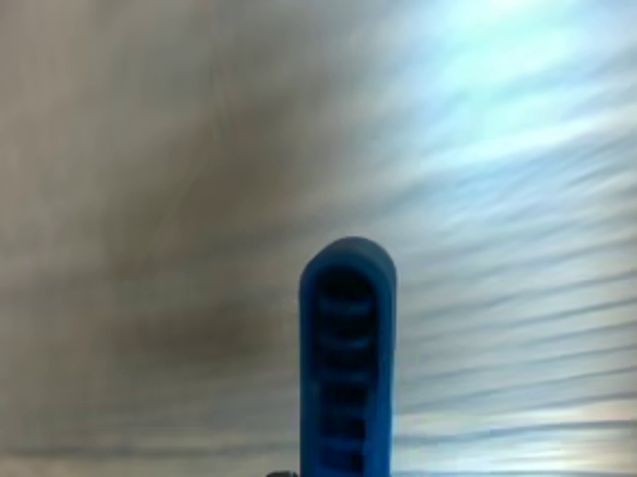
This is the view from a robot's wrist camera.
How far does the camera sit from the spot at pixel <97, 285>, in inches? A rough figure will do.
Maybe 8 in.

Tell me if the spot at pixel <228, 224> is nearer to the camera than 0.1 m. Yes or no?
No

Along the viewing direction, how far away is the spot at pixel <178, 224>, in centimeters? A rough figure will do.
19 cm, roughly.

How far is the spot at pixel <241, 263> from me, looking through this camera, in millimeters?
Estimated at 192 mm.

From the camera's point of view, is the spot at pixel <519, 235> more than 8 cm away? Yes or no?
Yes

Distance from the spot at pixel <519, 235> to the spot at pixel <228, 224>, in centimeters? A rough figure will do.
Roughly 8 cm in a straight line.

